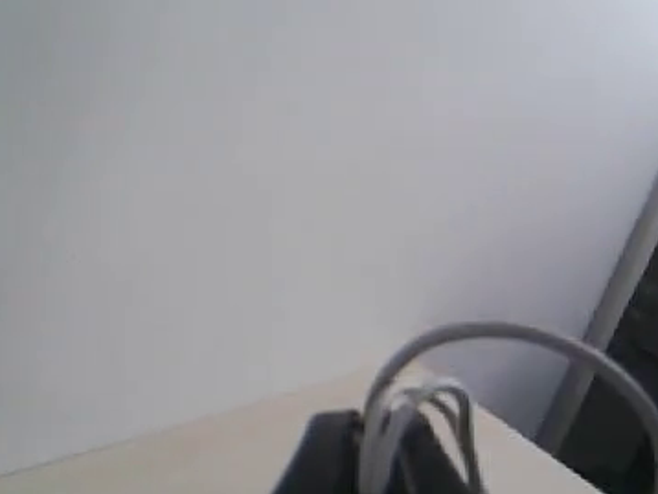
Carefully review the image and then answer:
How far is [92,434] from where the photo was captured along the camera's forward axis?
0.733 m

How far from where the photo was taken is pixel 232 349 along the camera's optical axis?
0.819 meters

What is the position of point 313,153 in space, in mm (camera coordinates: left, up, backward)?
(13, 80, -773)

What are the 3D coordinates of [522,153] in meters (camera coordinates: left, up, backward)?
(-0.228, 0.110, -1.053)

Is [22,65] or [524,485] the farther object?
[524,485]

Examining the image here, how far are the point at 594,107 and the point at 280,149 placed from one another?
1.818ft

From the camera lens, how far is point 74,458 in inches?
28.54

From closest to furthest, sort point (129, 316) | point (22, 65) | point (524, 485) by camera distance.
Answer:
point (22, 65), point (129, 316), point (524, 485)

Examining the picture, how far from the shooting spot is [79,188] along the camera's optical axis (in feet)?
2.015

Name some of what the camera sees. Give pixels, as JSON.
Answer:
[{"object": "white earphone cable", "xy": [499, 331]}]

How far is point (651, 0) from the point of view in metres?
1.109

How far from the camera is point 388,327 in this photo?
1.011m

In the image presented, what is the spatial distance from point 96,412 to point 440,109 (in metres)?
0.425

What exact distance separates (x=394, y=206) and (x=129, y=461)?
0.351m

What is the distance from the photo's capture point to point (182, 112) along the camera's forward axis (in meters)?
0.648

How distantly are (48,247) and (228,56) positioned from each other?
0.604 feet

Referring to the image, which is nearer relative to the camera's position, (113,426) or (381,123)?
(113,426)

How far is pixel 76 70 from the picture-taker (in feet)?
1.872
